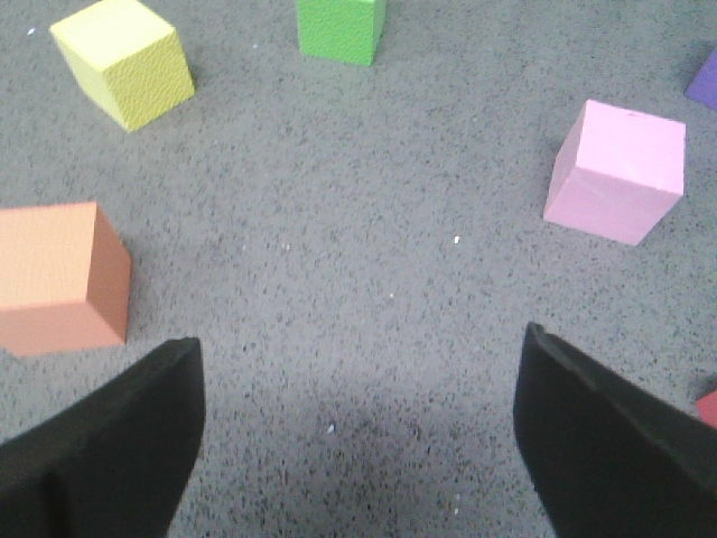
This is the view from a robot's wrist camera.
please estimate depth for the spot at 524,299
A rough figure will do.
35 centimeters, roughly.
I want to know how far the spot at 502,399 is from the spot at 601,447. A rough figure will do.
24 centimeters
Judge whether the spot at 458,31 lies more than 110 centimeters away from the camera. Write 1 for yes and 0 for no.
0
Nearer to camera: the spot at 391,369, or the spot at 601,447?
Should be the spot at 601,447.
